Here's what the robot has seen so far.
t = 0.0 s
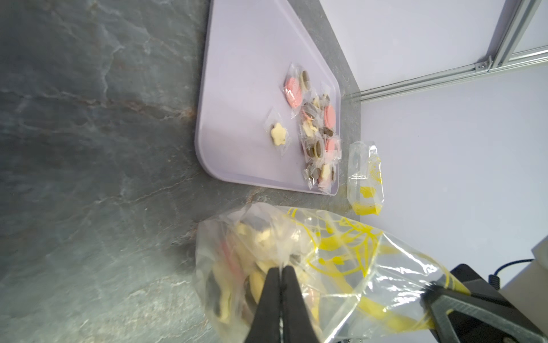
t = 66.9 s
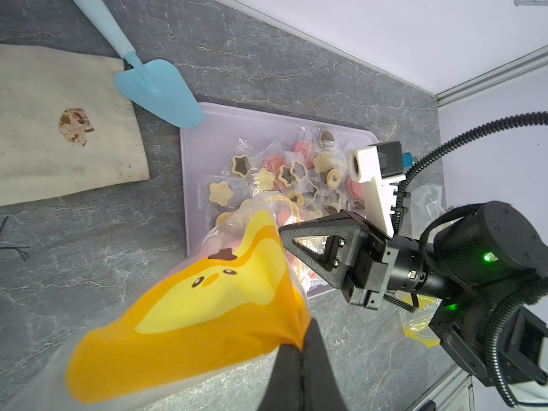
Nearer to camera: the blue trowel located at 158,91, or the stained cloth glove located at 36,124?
stained cloth glove
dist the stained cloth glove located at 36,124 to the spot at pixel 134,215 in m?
0.112
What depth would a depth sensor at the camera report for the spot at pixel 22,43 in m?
0.242
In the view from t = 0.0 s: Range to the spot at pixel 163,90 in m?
0.158
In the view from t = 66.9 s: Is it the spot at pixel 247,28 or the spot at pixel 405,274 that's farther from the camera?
spot at pixel 247,28
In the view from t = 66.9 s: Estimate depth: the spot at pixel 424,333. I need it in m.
0.452
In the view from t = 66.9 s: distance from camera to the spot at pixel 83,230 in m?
0.256
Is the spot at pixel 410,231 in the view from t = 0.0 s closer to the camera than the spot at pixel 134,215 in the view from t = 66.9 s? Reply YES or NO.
NO
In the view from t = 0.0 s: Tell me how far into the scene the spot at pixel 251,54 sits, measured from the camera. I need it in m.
0.240
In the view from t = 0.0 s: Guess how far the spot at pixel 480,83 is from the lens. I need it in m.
0.622
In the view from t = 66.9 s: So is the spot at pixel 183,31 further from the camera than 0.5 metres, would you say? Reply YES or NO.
NO
